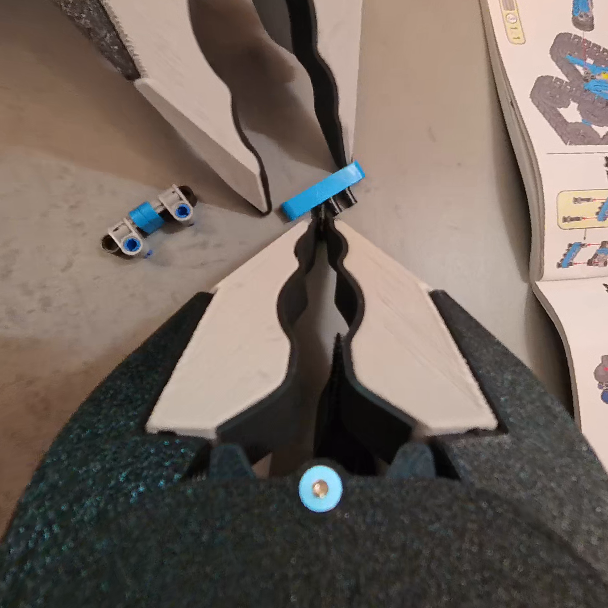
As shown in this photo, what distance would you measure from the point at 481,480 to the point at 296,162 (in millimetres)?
135

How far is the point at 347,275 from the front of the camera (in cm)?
10.0

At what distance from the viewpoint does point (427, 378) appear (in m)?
0.073

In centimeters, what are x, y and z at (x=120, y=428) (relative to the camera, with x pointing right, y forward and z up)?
(-3.2, 6.9, -2.1)

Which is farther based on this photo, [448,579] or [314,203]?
[314,203]

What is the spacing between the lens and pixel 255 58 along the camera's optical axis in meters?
0.152

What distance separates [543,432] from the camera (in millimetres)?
64

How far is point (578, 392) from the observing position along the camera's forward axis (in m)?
0.146

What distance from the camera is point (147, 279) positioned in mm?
146

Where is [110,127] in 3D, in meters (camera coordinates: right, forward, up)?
(-0.080, 0.146, 0.075)

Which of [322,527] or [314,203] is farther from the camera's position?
[314,203]

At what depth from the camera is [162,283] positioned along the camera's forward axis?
147 mm

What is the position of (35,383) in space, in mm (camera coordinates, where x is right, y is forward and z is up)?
(-97, 141, -27)

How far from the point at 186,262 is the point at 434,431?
11.5 centimetres

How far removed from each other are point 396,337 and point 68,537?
6.4 cm

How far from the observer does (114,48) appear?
0.090m

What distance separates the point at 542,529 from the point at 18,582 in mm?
68

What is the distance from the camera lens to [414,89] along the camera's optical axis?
0.159m

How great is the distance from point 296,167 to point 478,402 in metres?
0.121

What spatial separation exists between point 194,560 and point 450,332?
0.205ft
